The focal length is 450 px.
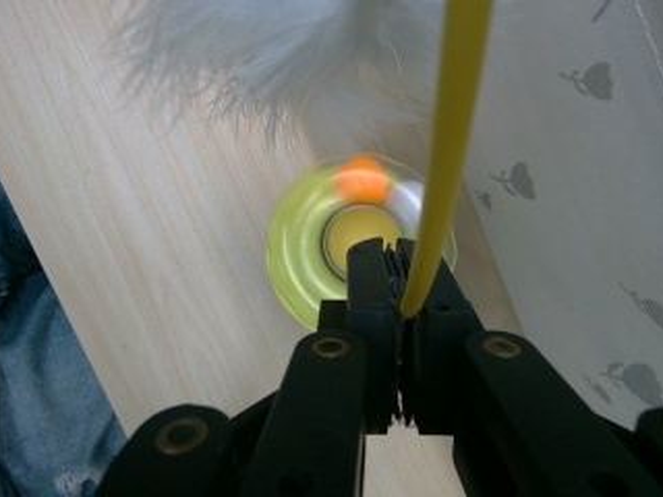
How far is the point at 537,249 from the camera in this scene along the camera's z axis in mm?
220

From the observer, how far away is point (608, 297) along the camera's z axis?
0.176 m

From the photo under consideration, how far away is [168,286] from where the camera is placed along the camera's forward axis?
28.7cm

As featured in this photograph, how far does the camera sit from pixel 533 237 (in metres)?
0.220

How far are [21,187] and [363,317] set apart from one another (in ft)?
0.936

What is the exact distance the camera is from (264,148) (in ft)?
0.935

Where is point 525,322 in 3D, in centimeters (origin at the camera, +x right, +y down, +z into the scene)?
(12.2, 4.6, 27.9)

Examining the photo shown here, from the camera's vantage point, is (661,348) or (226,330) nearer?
(661,348)

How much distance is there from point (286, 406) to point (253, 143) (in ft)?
0.801

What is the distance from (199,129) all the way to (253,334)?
0.437ft

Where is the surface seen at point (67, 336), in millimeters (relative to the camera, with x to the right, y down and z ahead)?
(-192, 64, 335)

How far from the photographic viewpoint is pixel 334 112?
0.934 feet

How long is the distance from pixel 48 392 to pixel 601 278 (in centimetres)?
34.8

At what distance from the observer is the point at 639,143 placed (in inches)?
5.06

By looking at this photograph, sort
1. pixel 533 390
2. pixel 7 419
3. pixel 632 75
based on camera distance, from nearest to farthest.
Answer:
pixel 533 390, pixel 632 75, pixel 7 419

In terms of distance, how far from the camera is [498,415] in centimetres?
5.9

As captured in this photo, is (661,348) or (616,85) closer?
(616,85)

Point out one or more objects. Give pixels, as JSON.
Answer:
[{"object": "thin yellow stick", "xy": [450, 125]}, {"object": "white feather", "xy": [253, 42]}]
